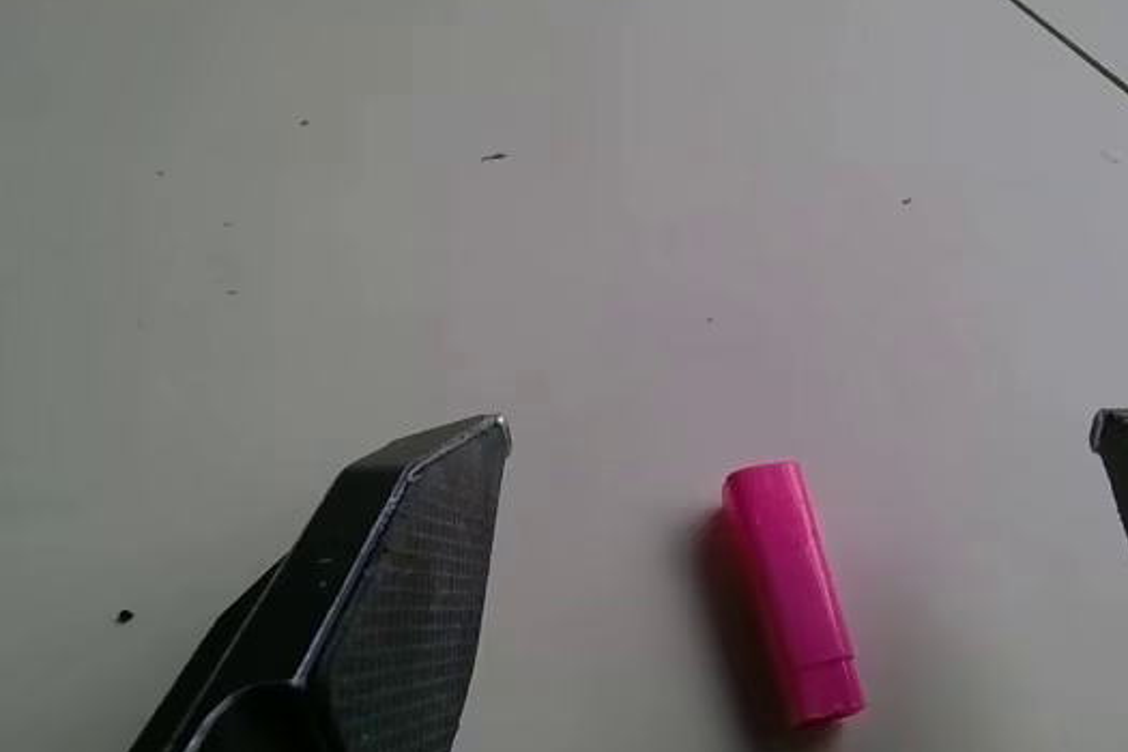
How long is the cap in meters? Use a full sentence.
Answer: The longest measurement of the cap is around 0.036 meters.
Find the distance between the cap and the camera. Give it in meters. Use a full sentence.
Answer: The photo places the cap at a depth of 0.113 meters.
How wide does the cap measure in meters? Use a full sentence.
Answer: From the image, the width of the cap is estimated at 0.012 meters.
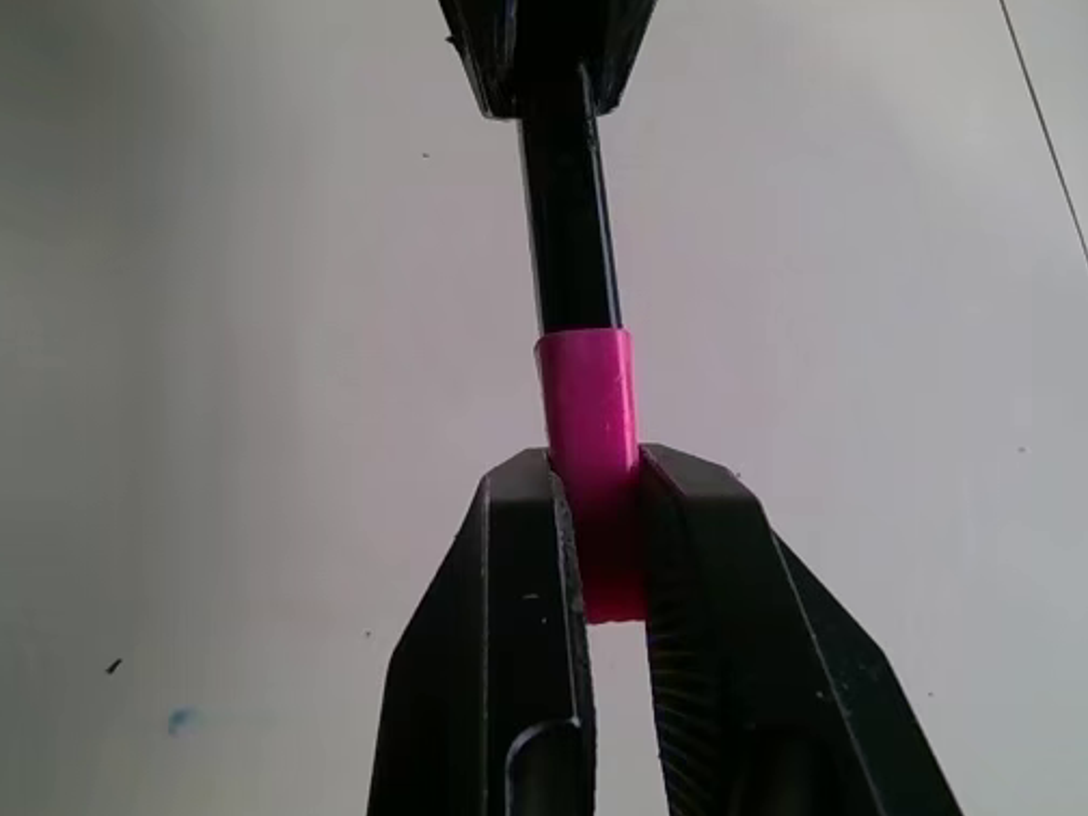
Find the distance between the cap and the camera. Give it in meters. Use a full sentence.
Answer: The photo places the cap at a depth of 0.091 meters.
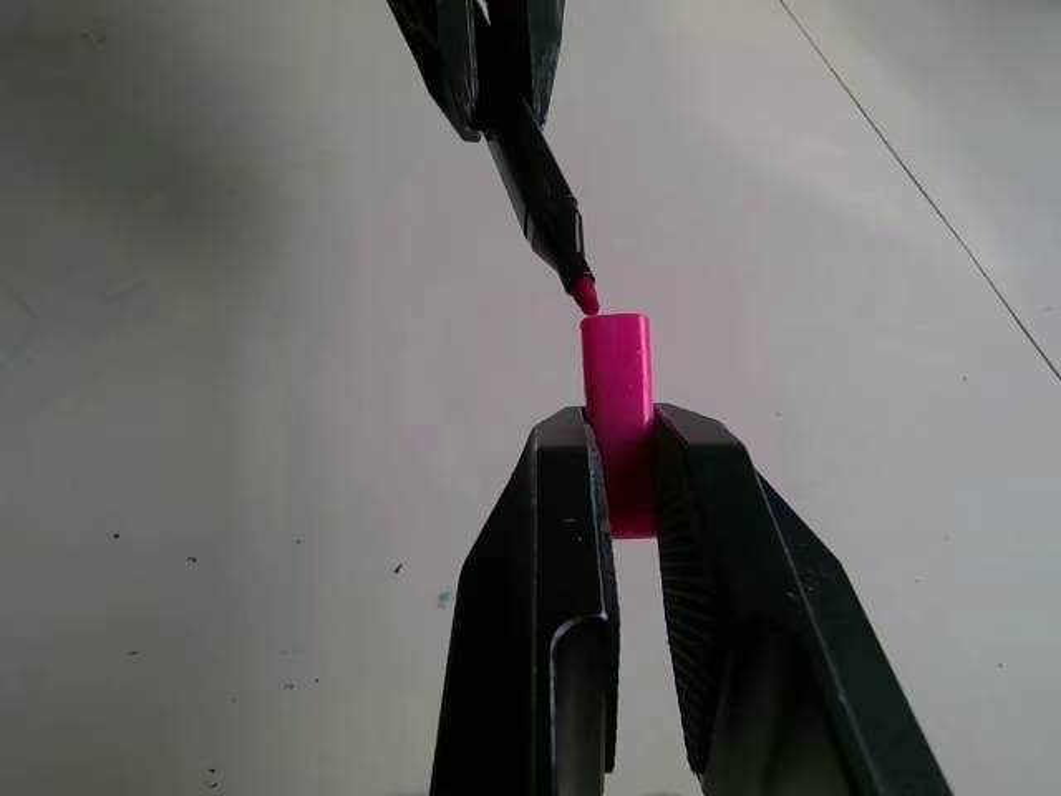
Find the distance between the cap and the camera. Give it in meters. Use a full sentence.
Answer: The photo places the cap at a depth of 0.095 meters.
